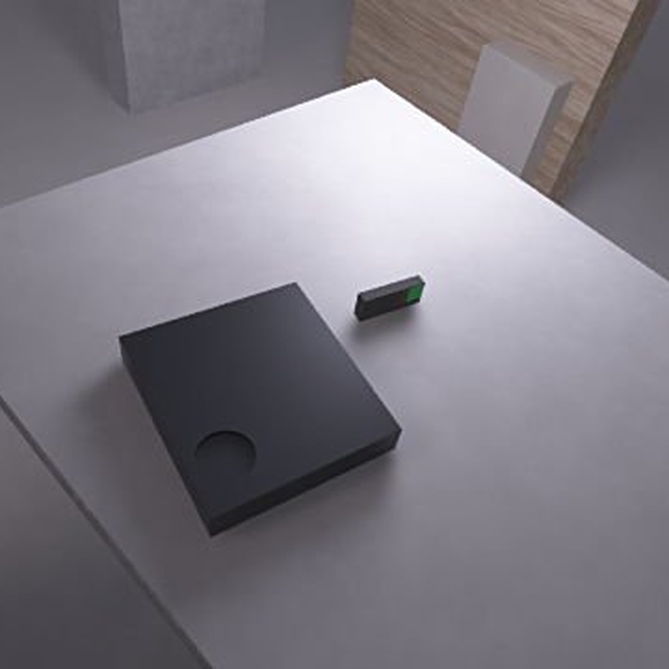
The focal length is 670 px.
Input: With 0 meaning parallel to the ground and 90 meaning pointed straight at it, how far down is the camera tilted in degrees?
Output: 49
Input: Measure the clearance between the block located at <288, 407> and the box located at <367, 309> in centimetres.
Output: 5.3
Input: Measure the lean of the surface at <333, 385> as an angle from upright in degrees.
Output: 90
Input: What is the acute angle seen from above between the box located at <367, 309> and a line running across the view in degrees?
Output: 28
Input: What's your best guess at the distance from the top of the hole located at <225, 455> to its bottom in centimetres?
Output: 0.6
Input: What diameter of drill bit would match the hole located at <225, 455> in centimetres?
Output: 5.0
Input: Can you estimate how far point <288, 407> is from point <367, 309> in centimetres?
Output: 16.5
